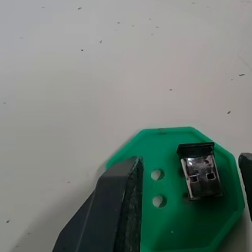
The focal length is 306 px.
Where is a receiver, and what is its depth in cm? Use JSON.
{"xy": [201, 174], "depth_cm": 10.4}
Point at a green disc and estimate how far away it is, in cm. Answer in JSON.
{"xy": [182, 200], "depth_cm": 10.2}
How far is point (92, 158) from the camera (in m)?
0.112
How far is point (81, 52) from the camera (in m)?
0.143
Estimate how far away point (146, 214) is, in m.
0.100
